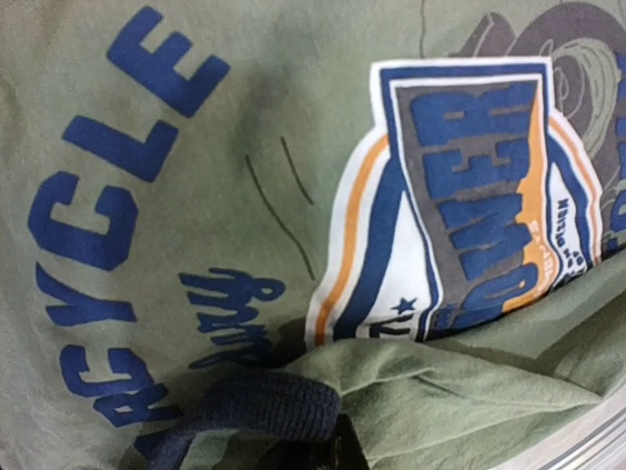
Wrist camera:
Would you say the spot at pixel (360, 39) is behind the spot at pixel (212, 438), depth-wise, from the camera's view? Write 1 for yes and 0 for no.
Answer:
0
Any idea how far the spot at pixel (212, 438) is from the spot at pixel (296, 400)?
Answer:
4.6 centimeters
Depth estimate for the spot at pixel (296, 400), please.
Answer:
9.1 centimeters
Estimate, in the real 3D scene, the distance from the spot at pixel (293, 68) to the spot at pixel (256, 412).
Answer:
8.7 centimeters
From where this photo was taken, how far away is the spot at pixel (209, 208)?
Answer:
9.0 centimeters
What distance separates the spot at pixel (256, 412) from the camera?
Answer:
9.1 centimeters
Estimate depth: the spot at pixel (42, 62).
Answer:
7.0 centimeters
